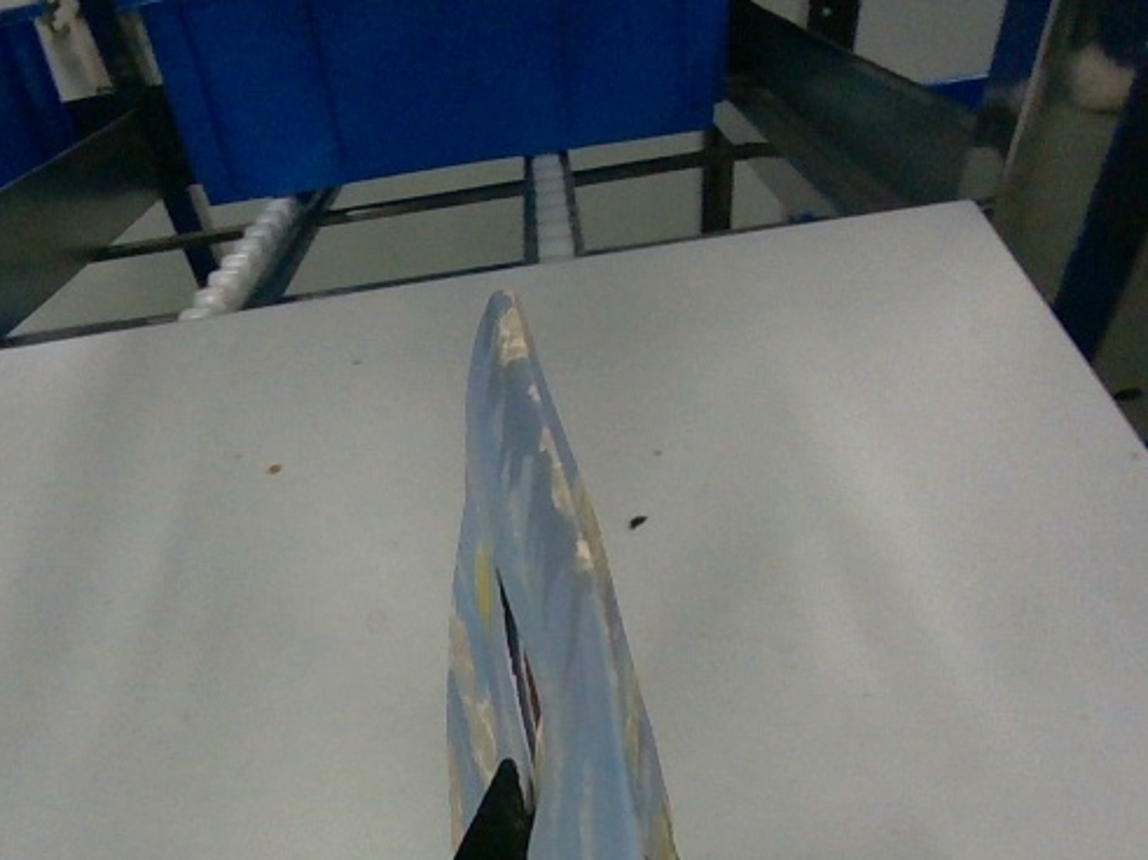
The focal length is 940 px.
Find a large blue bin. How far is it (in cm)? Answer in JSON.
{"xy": [302, 92], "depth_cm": 76.0}
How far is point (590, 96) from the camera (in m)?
0.750
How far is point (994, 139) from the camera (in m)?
0.371
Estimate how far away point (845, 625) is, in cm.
24.8
